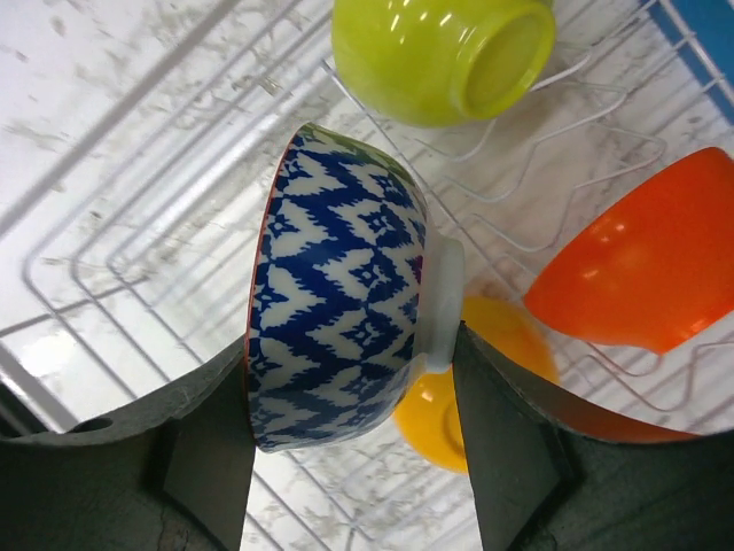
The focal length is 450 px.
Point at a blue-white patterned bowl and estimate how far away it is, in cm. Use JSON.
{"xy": [340, 299], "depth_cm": 11.3}
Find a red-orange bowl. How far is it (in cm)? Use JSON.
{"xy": [642, 271], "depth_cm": 18.1}
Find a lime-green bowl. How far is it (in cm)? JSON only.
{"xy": [442, 51], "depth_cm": 18.4}
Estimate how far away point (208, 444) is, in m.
0.090
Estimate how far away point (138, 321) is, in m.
0.325
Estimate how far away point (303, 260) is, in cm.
11.1
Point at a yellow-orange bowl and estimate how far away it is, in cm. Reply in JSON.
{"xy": [435, 417], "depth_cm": 24.9}
